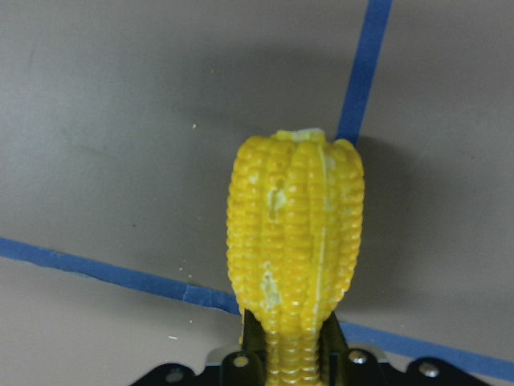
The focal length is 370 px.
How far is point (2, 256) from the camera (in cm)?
19.0
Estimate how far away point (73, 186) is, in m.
0.181
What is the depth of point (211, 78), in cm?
16.9
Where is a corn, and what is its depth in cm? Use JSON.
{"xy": [297, 189], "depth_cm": 12.0}
